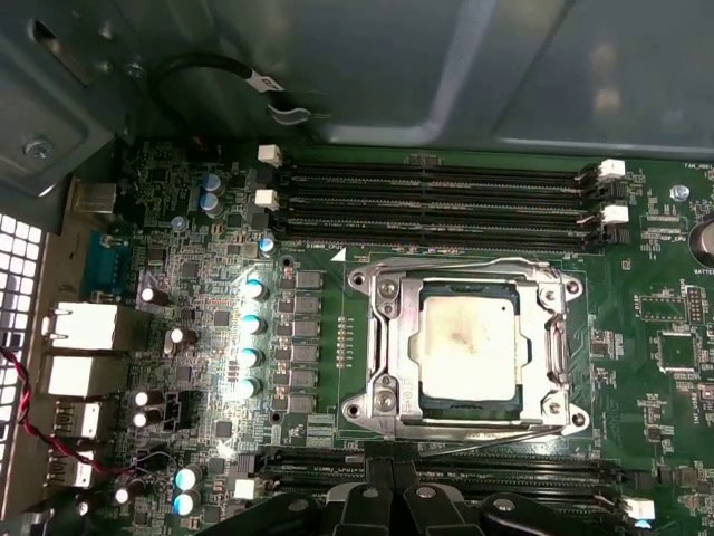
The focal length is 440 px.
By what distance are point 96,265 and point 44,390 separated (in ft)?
0.175

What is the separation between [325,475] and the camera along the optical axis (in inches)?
6.97

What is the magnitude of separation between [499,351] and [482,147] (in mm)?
93

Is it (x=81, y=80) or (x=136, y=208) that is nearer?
(x=81, y=80)

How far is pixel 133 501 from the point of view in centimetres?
17.8

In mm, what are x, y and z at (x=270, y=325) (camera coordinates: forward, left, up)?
(191, 37, -22)

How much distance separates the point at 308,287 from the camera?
0.188 m

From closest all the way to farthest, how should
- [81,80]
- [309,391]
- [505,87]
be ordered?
1. [81,80]
2. [505,87]
3. [309,391]

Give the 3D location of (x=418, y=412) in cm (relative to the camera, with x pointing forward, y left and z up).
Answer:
(17.7, -2.5, -5.5)

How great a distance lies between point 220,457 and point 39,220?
0.114m

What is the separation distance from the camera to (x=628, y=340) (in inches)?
7.49

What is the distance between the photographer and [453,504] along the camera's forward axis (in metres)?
0.101

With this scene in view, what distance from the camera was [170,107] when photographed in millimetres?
170

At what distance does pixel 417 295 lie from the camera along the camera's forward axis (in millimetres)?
187

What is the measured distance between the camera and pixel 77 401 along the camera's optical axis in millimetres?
170

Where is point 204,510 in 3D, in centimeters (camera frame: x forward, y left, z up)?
(17.7, 6.1, -9.6)

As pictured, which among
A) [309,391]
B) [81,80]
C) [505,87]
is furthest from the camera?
[309,391]

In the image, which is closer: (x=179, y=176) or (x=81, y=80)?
(x=81, y=80)

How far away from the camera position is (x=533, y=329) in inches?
7.24

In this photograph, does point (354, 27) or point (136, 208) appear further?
point (136, 208)

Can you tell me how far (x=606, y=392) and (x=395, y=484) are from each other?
0.117 metres

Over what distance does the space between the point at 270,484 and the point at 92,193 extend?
0.442 ft

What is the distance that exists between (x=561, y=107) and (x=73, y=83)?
171mm
